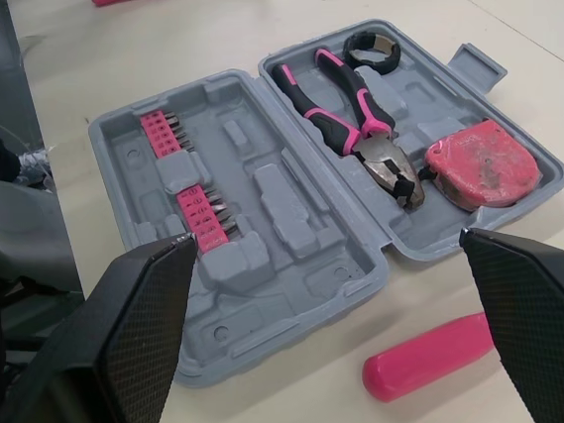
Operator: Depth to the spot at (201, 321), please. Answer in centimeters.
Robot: approximately 20 cm
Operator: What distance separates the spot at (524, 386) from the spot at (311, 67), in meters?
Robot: approximately 0.28 m
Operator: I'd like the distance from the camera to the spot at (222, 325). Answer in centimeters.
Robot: approximately 20 cm
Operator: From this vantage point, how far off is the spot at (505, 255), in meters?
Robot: approximately 0.08 m
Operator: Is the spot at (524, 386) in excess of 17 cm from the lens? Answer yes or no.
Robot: no
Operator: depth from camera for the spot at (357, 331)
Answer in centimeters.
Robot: approximately 19 cm
